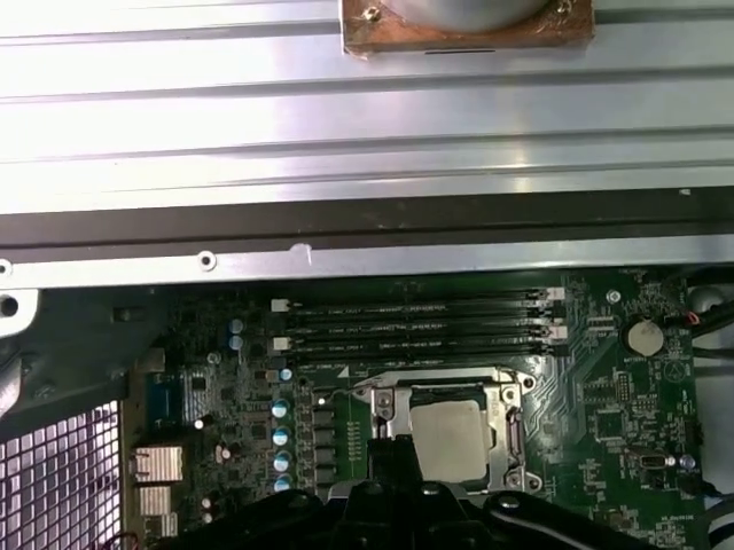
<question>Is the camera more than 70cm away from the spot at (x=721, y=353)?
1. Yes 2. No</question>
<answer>2</answer>
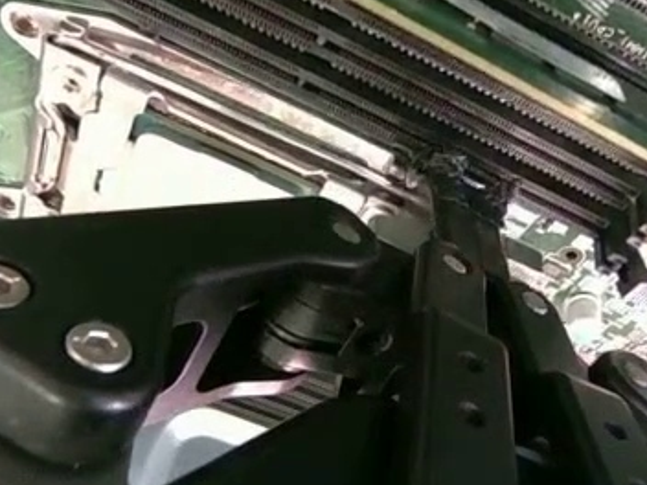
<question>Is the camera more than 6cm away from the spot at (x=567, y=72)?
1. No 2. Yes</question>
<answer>2</answer>
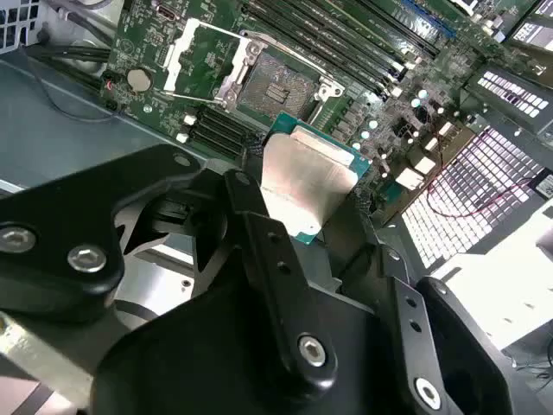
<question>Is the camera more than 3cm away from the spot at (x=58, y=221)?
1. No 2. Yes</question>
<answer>2</answer>
